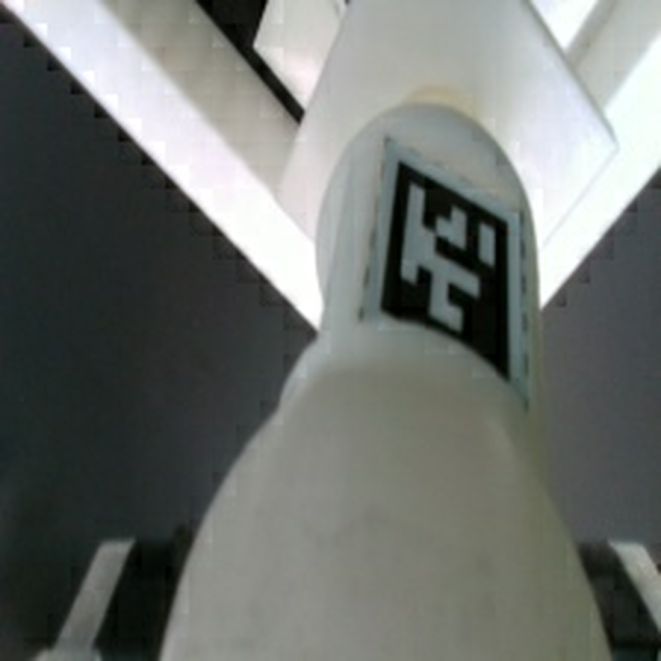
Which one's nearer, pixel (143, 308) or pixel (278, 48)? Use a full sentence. Out of pixel (143, 308) and pixel (278, 48), closest to the camera is pixel (278, 48).
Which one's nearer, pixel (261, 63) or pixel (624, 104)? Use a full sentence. Out of pixel (261, 63) and pixel (624, 104), closest to the camera is pixel (624, 104).
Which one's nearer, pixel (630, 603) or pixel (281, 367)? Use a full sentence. Out of pixel (630, 603) and pixel (281, 367), closest to the camera is pixel (630, 603).
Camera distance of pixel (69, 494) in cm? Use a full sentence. Looking through the camera, pixel (69, 494) is about 31.5 centimetres away.
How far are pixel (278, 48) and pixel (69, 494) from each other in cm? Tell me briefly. Straight-line distance, pixel (278, 48) to pixel (69, 494): 25.1 centimetres.
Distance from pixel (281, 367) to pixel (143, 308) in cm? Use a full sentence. Measured point to point, pixel (143, 308) and pixel (281, 367) are 7.2 centimetres apart.
